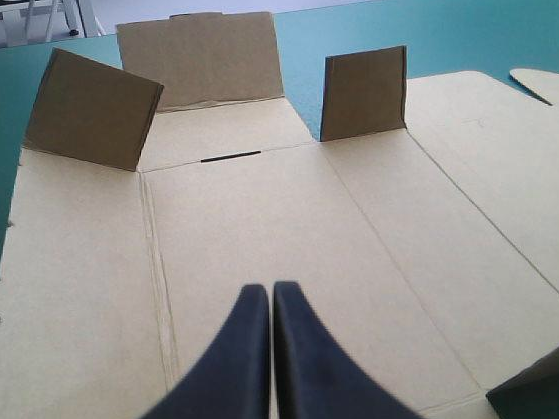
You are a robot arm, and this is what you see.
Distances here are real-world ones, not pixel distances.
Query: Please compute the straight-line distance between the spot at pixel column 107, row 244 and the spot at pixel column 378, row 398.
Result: 13.7 inches
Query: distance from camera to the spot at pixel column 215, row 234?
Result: 15.7 inches
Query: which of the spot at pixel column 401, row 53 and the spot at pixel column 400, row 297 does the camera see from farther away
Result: the spot at pixel column 401, row 53
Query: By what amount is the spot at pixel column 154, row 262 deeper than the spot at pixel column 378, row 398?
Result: 12.0 inches
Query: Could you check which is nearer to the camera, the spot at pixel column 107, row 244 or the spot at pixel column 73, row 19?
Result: the spot at pixel column 107, row 244
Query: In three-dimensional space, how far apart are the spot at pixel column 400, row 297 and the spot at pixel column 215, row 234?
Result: 5.9 inches
